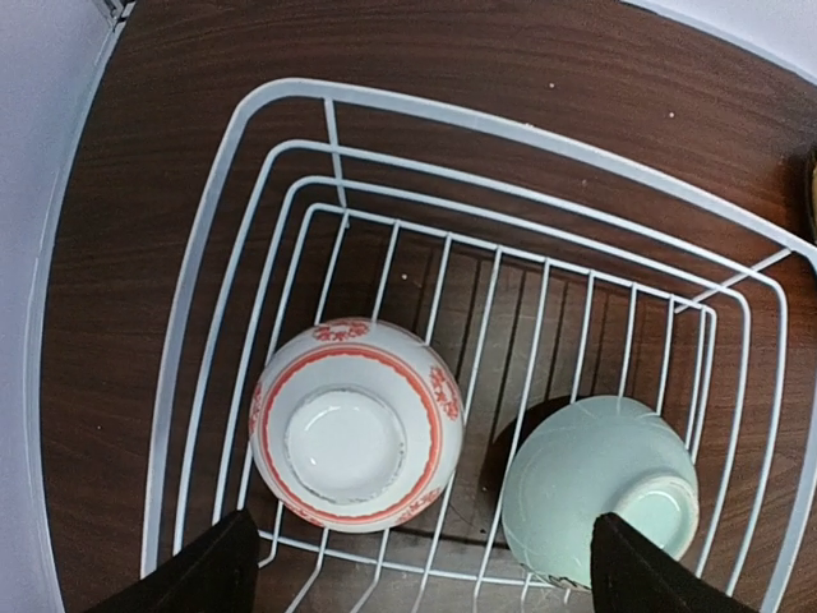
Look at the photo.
How much does the wrist need to advance for the fingertips to be even with the white-red bowl located at (355,425) in millimetres? A rough figure will do. Format: JSON
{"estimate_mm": 67}
How much does the wrist need to advance for the fingertips to be even with the green bowl located at (599,488) in millimetres? A rough figure will do. Format: JSON
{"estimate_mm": 65}
Do you need to move left to be aligned with the white-red bowl located at (355,425)? Format: JSON
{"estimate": true}
Align with the green bowl located at (599,488): left or right? Format: JSON
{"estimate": "right"}
